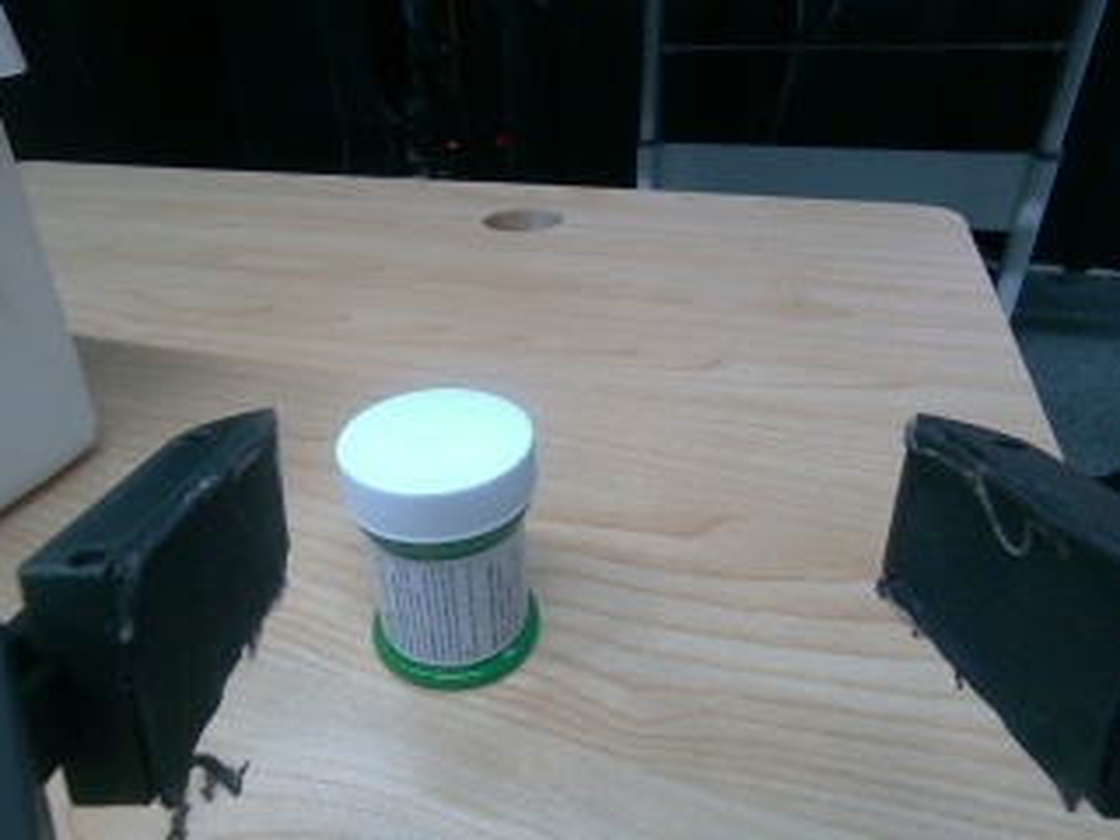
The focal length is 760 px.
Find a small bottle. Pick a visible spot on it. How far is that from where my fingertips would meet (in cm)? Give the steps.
Where the fingertips would meet: pixel (570, 463), depth: about 11.2 cm
Small bottle: pixel (435, 449), depth: about 15.2 cm
Forward = object depth - fingertip depth = 15.2 - 11.2 = 4.0 cm
Right of the fingertips: about -2.4 cm
Down from the fingertips: about 0.0 cm
Distance = sqrt(forward^2 + right^2 + down^2) = sqrt(4.0^2 + (-2.4)^2 + 0.0^2) = 4.7 cm
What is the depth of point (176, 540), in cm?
7.0
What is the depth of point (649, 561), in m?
0.20
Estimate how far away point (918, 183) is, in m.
1.51
